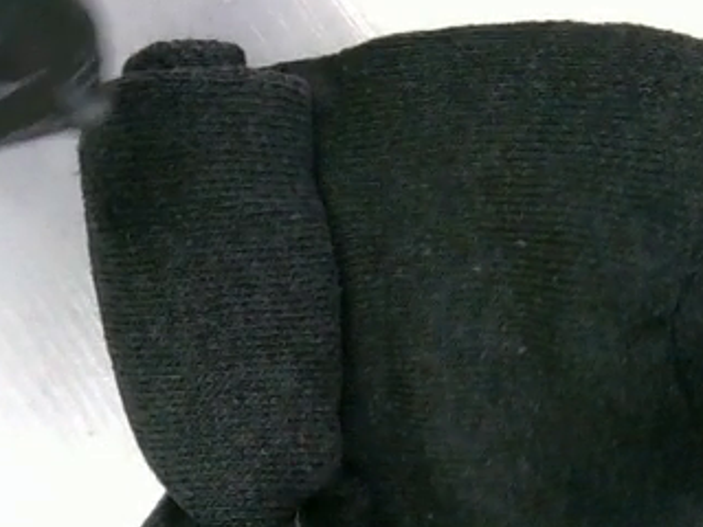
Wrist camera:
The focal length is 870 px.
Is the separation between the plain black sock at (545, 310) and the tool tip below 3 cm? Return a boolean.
False
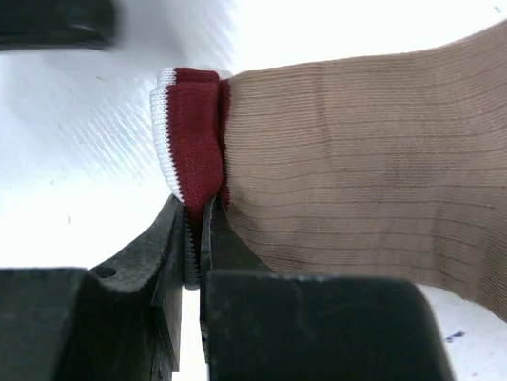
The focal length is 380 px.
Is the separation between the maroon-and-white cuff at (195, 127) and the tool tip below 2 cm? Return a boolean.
False
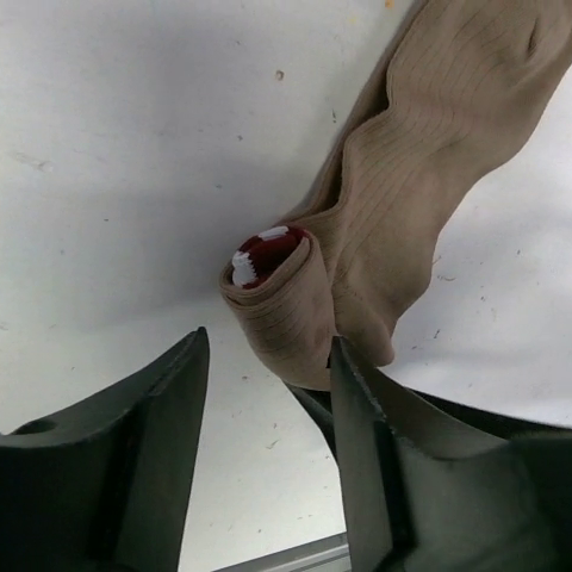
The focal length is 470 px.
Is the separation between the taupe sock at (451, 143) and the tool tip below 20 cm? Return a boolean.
True
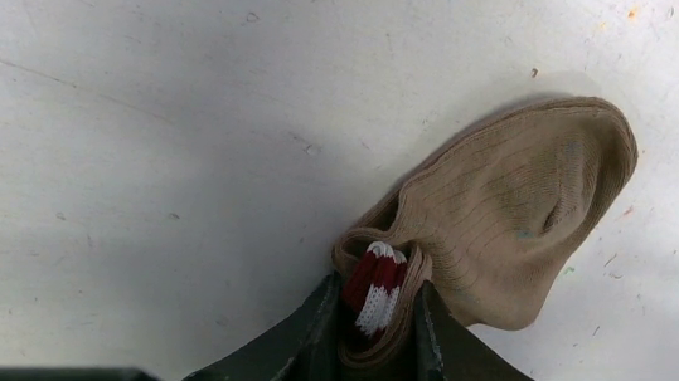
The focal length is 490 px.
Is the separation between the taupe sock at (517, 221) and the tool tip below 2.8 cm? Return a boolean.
False
